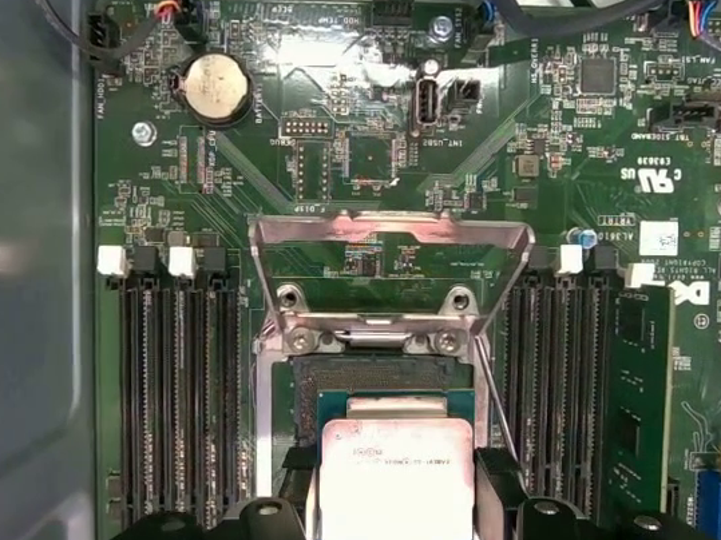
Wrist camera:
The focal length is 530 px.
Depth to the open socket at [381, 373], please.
6.6in
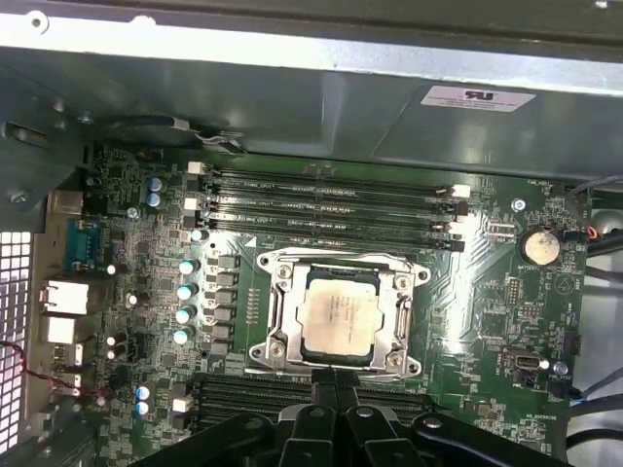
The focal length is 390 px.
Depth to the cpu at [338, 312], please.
8.9in
